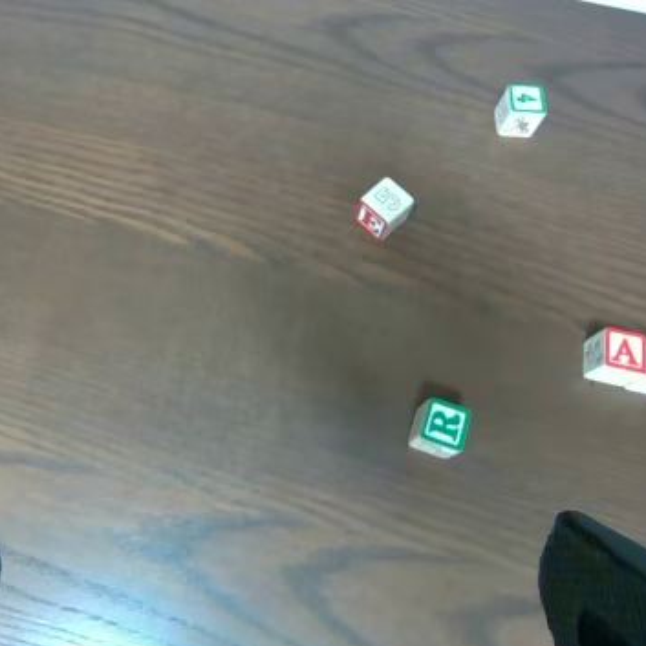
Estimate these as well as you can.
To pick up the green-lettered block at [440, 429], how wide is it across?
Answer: My estimate is 3.6 centimeters.
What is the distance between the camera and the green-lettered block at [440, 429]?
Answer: About 39.0 centimeters.
